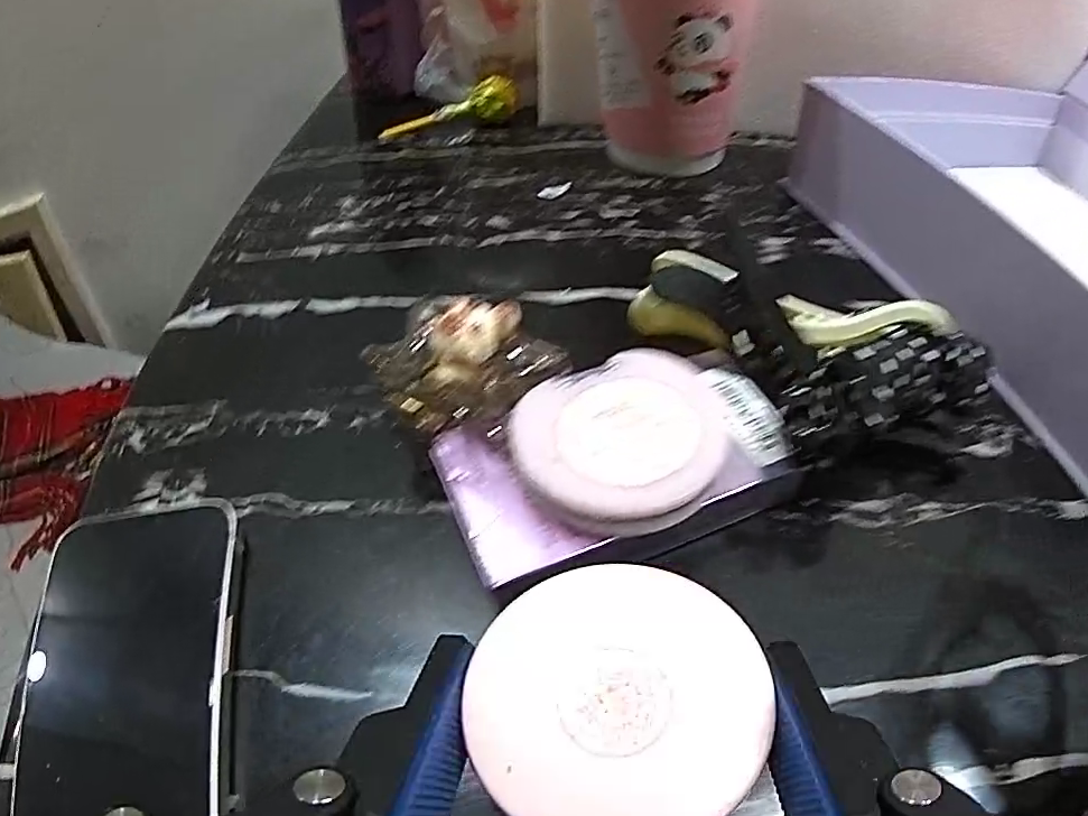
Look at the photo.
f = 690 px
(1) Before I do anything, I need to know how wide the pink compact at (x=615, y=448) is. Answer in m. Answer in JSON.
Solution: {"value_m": 0.054}
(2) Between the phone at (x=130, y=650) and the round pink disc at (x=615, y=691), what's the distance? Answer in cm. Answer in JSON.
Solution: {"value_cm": 13.5}
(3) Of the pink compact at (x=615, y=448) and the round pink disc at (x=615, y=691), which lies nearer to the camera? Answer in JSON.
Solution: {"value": "round pink disc"}
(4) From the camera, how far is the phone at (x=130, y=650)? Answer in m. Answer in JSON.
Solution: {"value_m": 0.145}
